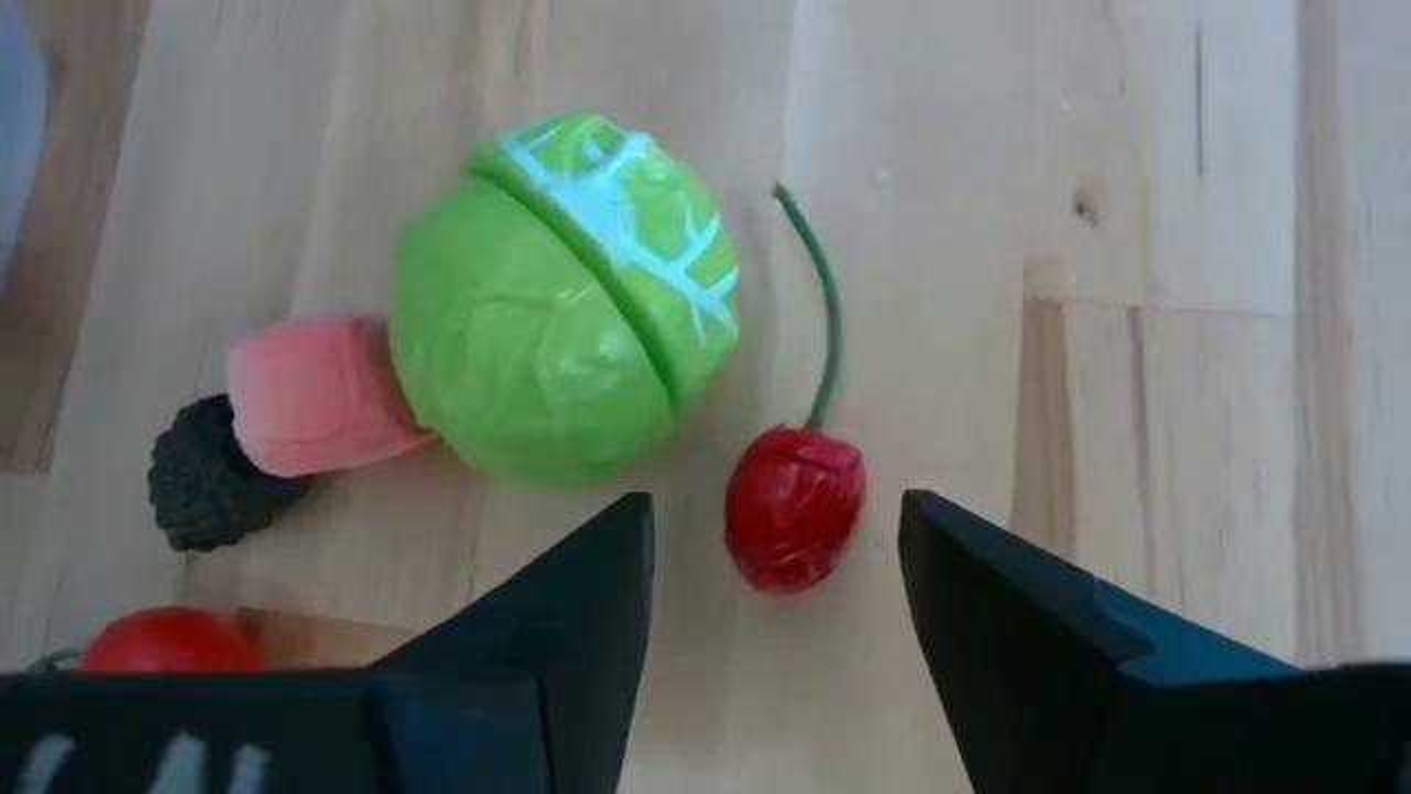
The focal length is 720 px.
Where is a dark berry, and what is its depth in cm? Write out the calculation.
Location: (210, 473)
Edges: (161, 433), (260, 530)
Apparent size = sqrt((260 - 161)^2 + (530 - 433)^2) = 139 px
Physical size: about 2.2 cm
Depth = focal length * physical size / apparent size = 720 * 2.2 / 139 = 11.4 cm
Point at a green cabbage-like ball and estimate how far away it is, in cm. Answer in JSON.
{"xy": [567, 329], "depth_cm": 9.3}
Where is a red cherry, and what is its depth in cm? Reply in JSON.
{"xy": [794, 506], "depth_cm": 10.6}
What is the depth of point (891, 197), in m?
0.13
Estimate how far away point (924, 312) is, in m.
0.12
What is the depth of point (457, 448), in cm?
10.5
